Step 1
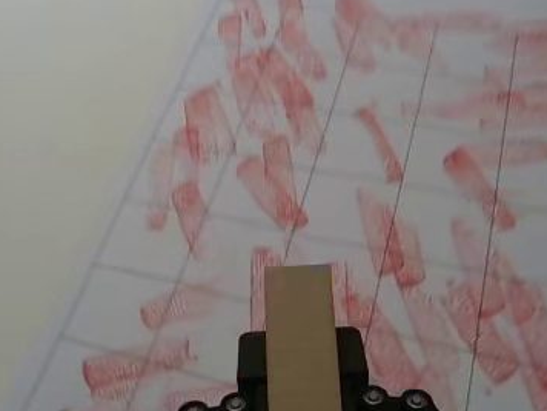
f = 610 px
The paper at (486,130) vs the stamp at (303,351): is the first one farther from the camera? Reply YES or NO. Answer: YES
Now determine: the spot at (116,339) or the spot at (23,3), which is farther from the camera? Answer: I think the spot at (23,3).
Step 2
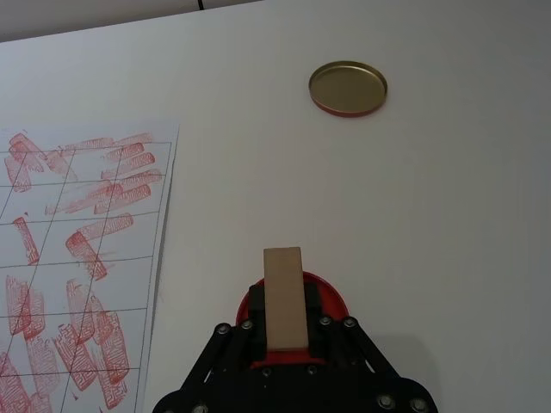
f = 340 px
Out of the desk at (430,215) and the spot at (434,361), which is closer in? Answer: Going with the spot at (434,361).
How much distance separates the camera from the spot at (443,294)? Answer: The camera is 199mm from the spot at (443,294).
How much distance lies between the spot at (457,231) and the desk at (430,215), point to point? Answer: Around 20mm, point to point.
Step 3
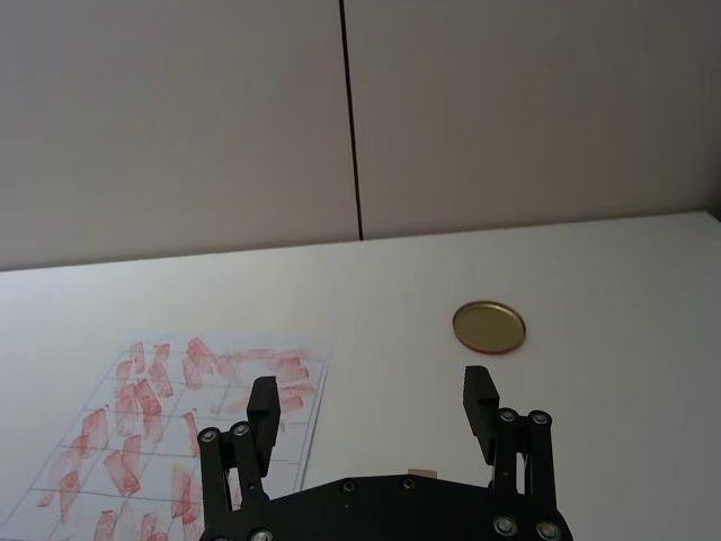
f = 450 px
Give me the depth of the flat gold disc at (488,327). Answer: Approximately 404mm.
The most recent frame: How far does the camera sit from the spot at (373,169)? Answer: Roughly 488mm.
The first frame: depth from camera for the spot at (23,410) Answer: Roughly 229mm from the viewpoint.
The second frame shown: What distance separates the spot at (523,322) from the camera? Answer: It's about 189mm away.
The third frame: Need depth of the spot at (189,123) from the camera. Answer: It's about 450mm away.
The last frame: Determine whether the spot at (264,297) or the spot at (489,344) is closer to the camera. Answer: The spot at (489,344) is nearer the lens.
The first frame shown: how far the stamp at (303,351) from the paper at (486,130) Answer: Just about 155mm.
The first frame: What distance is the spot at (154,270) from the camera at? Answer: 250mm.
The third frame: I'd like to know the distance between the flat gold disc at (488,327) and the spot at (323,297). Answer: ~162mm
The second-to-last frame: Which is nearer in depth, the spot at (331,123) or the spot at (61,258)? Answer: The closer one is the spot at (61,258).
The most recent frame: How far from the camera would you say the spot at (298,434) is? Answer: The camera is 336mm from the spot at (298,434).
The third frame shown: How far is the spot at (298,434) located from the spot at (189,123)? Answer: roughly 323mm
